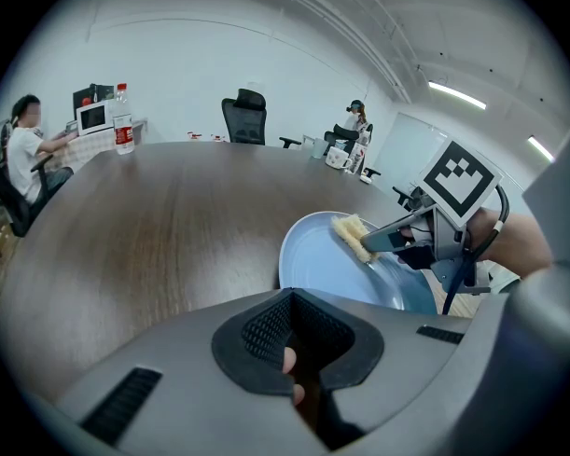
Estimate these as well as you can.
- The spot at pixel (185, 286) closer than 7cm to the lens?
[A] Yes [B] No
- B
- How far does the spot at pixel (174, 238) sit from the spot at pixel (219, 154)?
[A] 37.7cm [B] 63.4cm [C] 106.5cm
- A
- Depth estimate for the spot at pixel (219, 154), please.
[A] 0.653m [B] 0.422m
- B
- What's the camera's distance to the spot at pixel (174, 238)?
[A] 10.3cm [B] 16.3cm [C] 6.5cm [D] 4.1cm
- B
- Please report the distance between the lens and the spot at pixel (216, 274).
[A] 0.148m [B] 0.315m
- A
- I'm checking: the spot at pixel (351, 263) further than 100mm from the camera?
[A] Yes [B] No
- A
